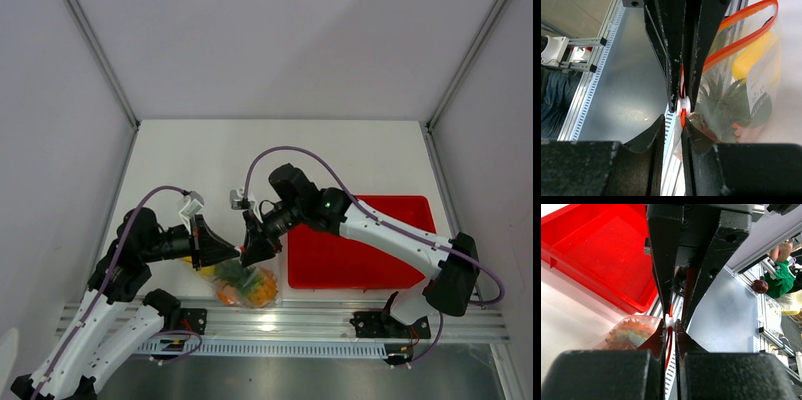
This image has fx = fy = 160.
Query: Tell me if pixel 650,93 is beyond 300 millimetres from the camera.
Result: Yes.
Query: Tell me if pixel 771,9 is beyond 800 millimetres from the camera.
Result: No.
Query: Tell me if pixel 613,136 is beyond 700 millimetres from the camera.
Result: No.
Query: Tell me if pixel 704,11 is beyond 150 millimetres from the camera.
Result: No.
Query: Tell me if pixel 632,123 is beyond 1200 millimetres from the camera.
Result: No.
Query: Tell me if pixel 666,61 is beyond 300 millimetres from the camera.
Result: No.
Query: Straight-line distance, pixel 704,11 to pixel 666,61?
Result: I get 43 millimetres.
Query: What depth does the camera see pixel 579,17 at?
Result: About 1334 millimetres.
